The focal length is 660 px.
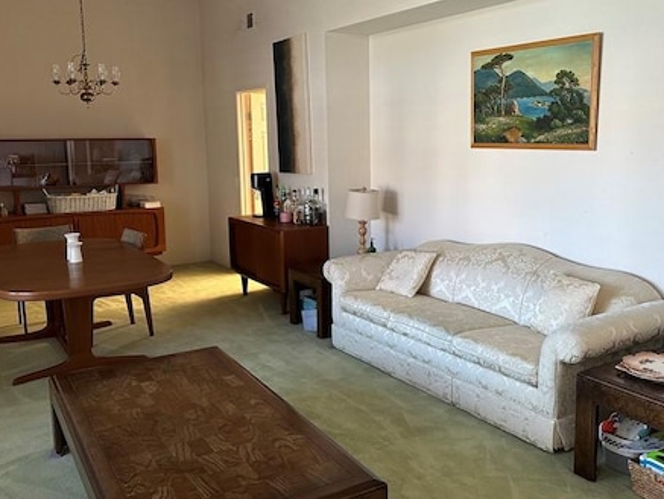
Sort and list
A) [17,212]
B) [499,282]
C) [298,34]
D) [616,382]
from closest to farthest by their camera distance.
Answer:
1. [616,382]
2. [499,282]
3. [298,34]
4. [17,212]

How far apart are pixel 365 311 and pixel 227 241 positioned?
11.7 feet

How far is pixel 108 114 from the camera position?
724 centimetres

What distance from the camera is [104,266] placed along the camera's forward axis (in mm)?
4224

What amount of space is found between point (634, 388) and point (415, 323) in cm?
143

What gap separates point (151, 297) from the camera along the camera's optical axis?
638 cm

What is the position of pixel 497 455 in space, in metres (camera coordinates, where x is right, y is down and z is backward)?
(0.78, 0.97, -3.11)

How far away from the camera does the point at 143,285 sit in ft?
12.7

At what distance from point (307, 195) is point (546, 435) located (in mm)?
3337

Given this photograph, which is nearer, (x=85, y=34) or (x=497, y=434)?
(x=497, y=434)

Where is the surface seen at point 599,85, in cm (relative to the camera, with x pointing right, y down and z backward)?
(153, -94, -369)

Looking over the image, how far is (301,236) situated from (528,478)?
304 cm

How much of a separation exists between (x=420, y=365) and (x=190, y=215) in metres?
4.67

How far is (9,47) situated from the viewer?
6701 millimetres

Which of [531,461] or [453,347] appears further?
[453,347]

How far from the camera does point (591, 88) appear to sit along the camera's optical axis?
12.2 ft

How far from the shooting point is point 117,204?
280 inches

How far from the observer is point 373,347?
14.0 feet

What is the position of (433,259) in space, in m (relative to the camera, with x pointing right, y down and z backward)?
(0.71, 0.07, -4.57)

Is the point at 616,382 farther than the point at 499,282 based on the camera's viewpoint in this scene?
No

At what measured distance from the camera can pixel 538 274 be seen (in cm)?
389

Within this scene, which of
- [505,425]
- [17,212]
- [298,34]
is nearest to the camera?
[505,425]

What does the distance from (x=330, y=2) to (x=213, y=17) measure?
254 cm
